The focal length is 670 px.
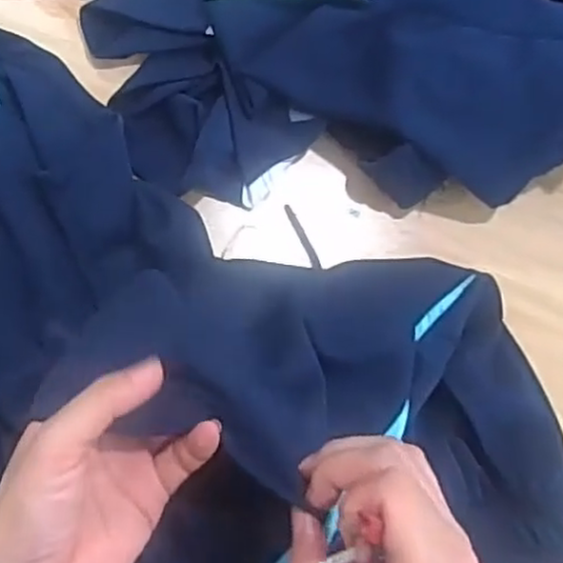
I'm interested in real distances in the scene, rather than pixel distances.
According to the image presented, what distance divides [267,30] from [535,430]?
0.32m

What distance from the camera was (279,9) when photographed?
49.0cm

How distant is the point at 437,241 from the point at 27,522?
366mm

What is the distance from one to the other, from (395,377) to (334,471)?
14.4 centimetres

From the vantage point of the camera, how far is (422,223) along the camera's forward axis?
0.54m

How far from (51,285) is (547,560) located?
0.34m

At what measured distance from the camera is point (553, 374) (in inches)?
21.14

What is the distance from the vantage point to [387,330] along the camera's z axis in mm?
466

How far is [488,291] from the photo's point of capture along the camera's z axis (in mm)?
493

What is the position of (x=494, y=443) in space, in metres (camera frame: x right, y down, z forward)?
(0.126, 0.095, 0.480)

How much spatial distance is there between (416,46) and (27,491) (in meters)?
0.38

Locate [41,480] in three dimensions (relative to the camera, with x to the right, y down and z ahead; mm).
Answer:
(-97, 79, 272)

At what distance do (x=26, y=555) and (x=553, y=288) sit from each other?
41.8 centimetres

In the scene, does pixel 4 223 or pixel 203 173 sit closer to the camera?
pixel 4 223

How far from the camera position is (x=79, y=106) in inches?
18.98

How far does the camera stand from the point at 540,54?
47.0cm

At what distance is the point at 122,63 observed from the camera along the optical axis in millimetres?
511

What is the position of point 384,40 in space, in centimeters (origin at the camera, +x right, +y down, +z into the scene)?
(7.2, -17.3, 47.9)

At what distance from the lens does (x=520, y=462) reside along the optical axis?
18.98 inches
